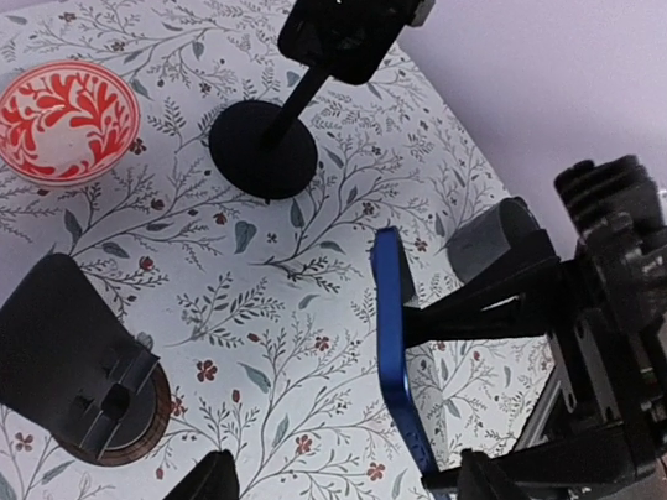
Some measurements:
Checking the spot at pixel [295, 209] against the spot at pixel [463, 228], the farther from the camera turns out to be the spot at pixel [463, 228].
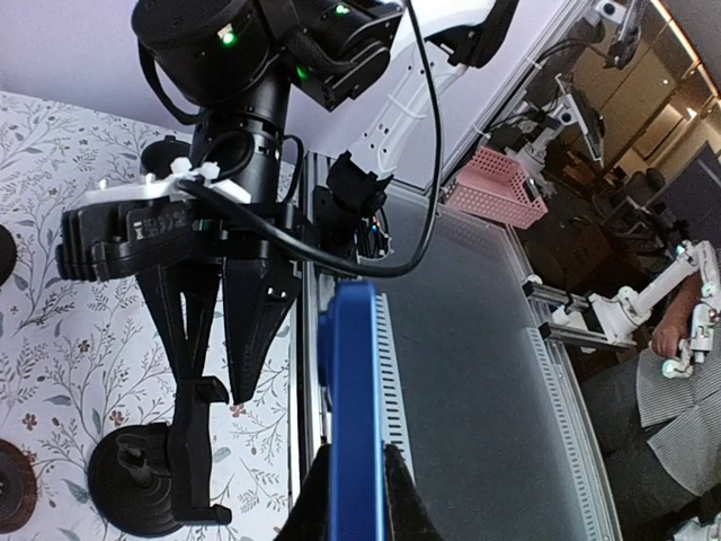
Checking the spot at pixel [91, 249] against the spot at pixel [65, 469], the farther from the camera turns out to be the spot at pixel [65, 469].
